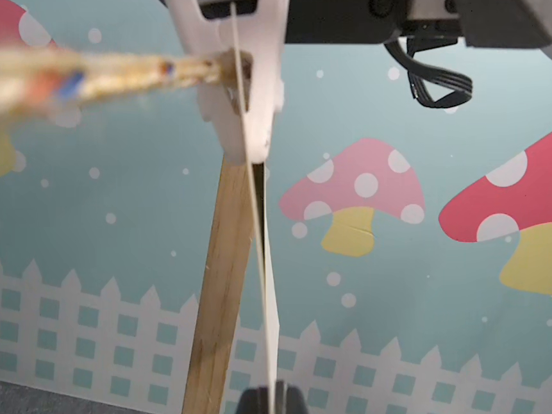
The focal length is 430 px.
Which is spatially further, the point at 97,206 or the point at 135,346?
the point at 135,346

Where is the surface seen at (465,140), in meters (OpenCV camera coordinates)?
(0.252, -0.086, 0.574)

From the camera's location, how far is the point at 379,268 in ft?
2.052

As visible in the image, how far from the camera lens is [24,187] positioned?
60.4cm

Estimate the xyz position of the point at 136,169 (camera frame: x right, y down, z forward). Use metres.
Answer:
(-0.195, -0.051, 0.595)

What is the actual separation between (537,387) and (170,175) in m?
0.615

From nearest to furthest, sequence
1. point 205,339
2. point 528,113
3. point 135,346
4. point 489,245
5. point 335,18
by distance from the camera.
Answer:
point 335,18 < point 205,339 < point 528,113 < point 489,245 < point 135,346

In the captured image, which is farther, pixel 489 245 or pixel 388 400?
pixel 388 400

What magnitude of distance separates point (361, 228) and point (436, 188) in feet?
0.369

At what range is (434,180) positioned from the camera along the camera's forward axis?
59.0cm

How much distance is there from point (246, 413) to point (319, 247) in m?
0.544

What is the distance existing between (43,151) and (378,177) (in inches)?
18.42

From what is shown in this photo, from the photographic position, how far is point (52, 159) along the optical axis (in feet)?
1.946

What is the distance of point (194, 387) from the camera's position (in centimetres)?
31.7

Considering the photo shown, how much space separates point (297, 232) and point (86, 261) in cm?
31.1

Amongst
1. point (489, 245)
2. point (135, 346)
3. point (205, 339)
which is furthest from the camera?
point (135, 346)

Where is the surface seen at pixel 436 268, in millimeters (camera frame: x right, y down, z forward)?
(228, 79, 623)

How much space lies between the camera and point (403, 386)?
67.4 cm

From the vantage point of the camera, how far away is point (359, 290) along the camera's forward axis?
2.083ft

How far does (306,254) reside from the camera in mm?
623

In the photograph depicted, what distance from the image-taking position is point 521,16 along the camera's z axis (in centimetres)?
9.4

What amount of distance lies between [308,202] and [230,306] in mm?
327
